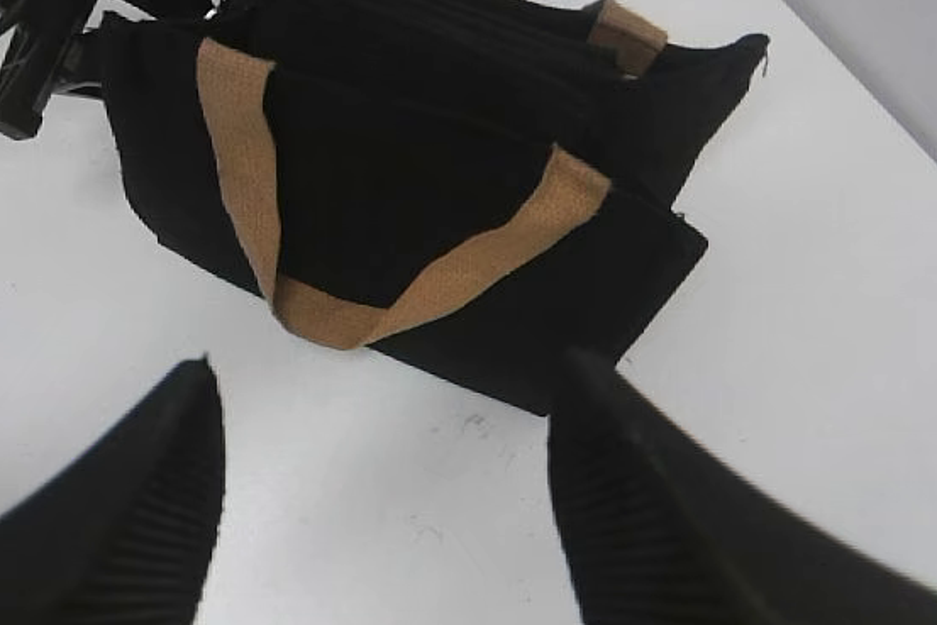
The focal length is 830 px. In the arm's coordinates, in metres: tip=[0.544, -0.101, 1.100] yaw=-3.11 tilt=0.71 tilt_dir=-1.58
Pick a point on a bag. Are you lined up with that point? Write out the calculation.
Bag: pixel (414, 163)
Spot straight below the gripper: (361, 473)
Offset right in the image: about 0.016 m
Offset up in the image: about 0.107 m
Image right, in the arm's axes = (cos(yaw), sin(yaw)) = (cos(-3.11), sin(-3.11)) = (-1.000, -0.032)
Image up, in the arm's axes = (-sin(yaw), cos(yaw)) = (0.032, -1.000)
Move = offset right * image right + offset up * image up = 0.016 * (-1.000, -0.032) + 0.107 * (0.032, -1.000) = (-0.013, -0.108) m
Target = tip + move = (0.544, -0.101) + (-0.013, -0.108) = (0.531, -0.209) m
Distance to move = sqrt((-0.013)^2 + (-0.108)^2) = 0.109 m
Lined up (within 0.02 m)? 0.109 >= 0.02, so no
